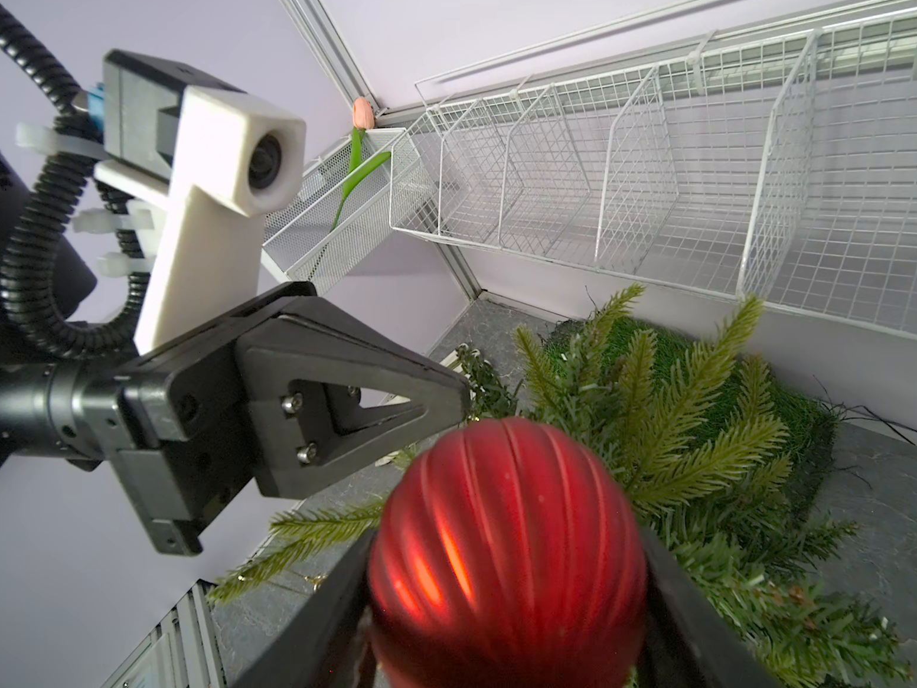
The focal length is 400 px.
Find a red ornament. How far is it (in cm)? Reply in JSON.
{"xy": [507, 567], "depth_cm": 6.4}
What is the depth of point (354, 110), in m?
0.658
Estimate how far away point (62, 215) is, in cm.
12.4
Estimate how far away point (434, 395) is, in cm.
14.8
